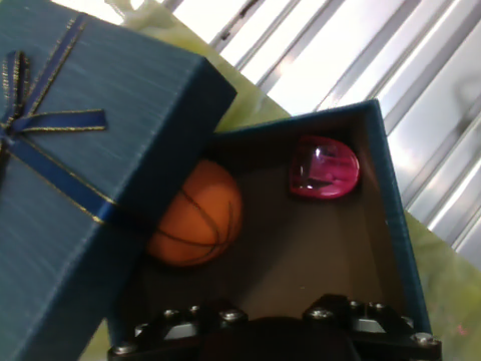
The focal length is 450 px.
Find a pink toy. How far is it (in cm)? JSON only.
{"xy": [324, 169], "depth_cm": 26.6}
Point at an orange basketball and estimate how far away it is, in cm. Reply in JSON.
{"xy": [198, 229], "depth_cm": 22.3}
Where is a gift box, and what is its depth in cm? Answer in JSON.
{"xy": [74, 170], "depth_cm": 19.0}
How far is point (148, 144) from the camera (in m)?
0.18
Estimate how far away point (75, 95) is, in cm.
20.4
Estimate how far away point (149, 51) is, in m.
0.20
